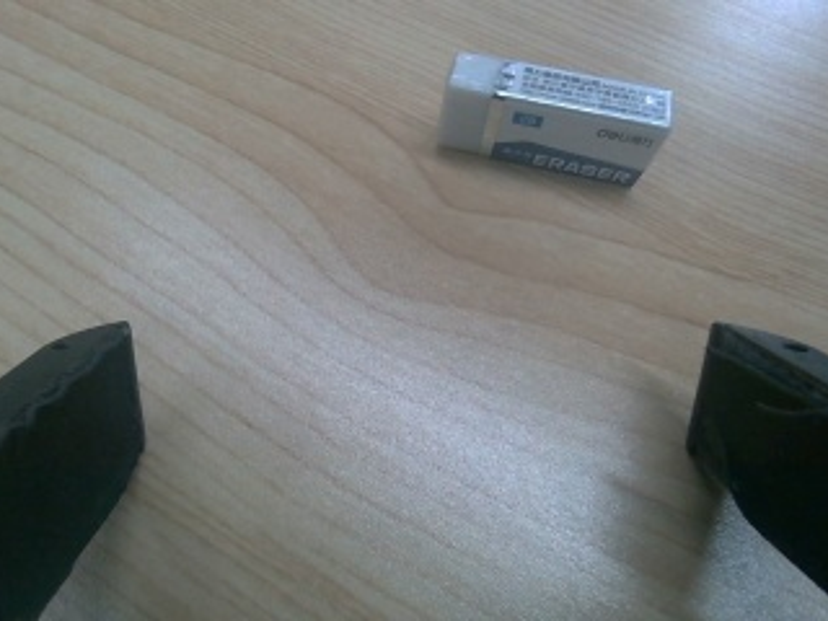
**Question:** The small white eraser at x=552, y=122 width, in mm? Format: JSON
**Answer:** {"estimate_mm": 20}

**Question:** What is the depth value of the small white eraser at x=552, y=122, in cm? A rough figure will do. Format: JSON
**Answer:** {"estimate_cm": 11}

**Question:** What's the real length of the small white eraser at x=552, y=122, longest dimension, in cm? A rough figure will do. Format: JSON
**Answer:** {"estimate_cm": 4}

